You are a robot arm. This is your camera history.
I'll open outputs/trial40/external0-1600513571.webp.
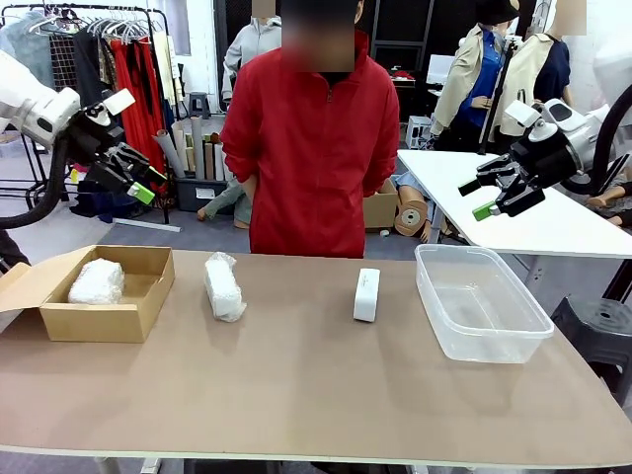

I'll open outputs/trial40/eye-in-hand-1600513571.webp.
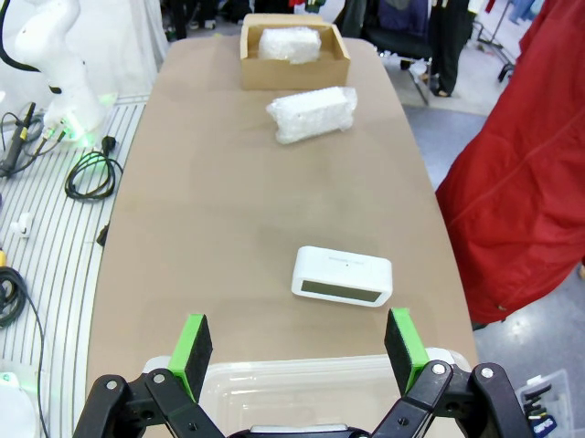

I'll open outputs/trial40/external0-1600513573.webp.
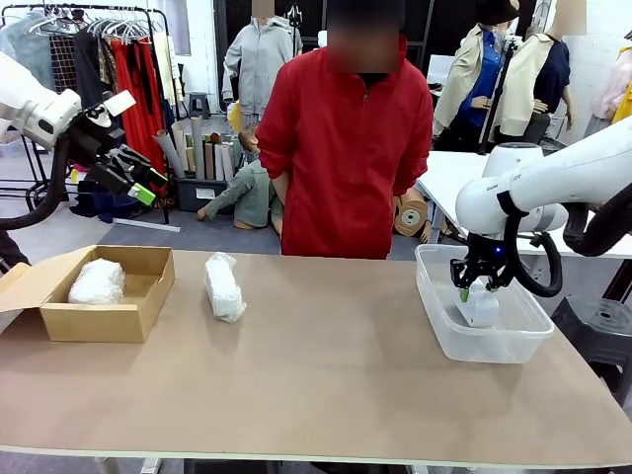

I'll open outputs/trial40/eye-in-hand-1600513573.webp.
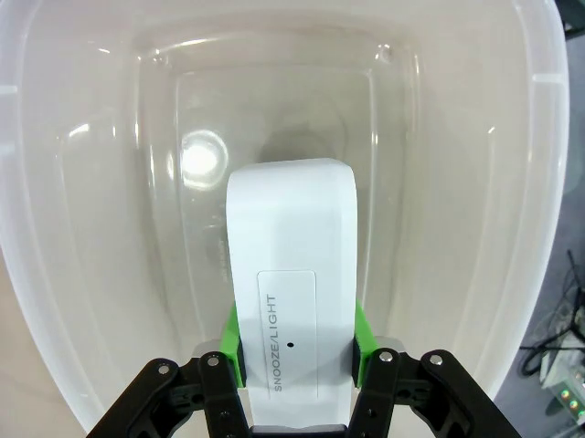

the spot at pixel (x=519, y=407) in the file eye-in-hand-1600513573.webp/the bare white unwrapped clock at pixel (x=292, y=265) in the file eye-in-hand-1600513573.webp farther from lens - the spot at pixel (x=519, y=407) in the file eye-in-hand-1600513573.webp
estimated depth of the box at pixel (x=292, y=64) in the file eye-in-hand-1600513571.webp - 67.1 cm
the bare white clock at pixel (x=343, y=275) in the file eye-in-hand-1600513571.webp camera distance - 42.9 cm
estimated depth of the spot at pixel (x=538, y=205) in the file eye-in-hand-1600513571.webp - 43.3 cm
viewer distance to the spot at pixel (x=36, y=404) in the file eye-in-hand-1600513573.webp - 26.5 cm
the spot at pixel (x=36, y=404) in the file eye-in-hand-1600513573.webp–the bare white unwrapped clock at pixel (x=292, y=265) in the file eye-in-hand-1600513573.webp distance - 39.6 cm
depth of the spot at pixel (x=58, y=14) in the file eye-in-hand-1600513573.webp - 14.6 cm
